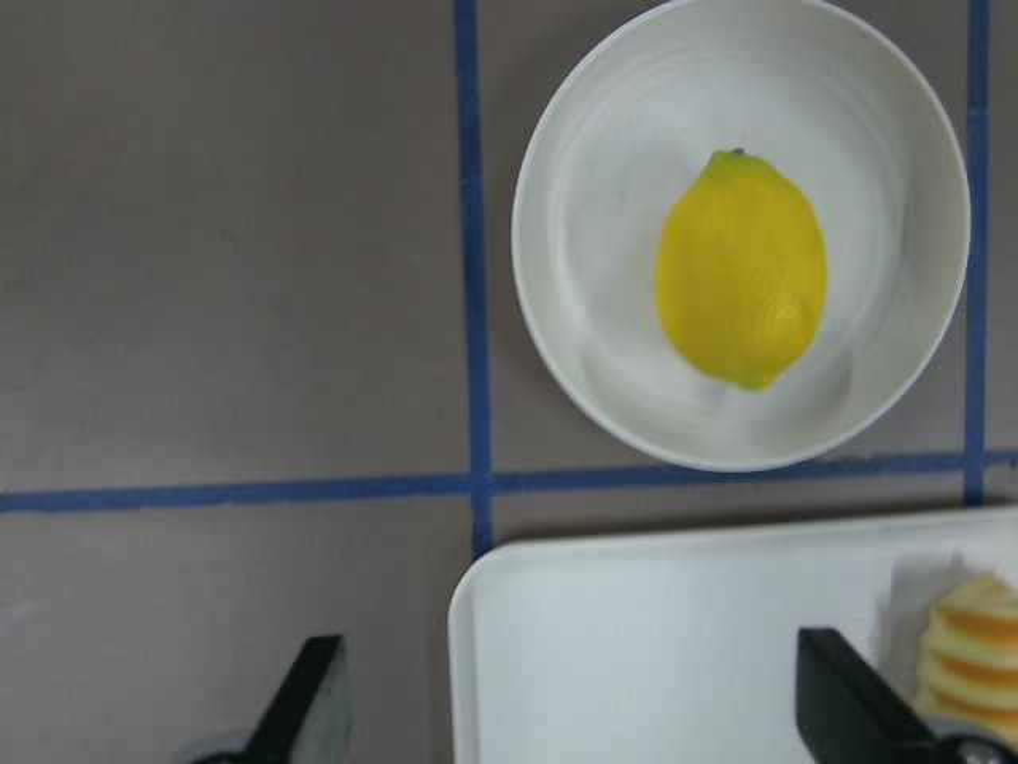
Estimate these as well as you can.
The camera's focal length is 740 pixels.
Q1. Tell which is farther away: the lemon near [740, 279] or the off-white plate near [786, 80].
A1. The off-white plate

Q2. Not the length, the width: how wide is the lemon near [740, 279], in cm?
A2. 7.2 cm

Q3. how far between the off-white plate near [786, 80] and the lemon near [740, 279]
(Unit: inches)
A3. 4.4 in

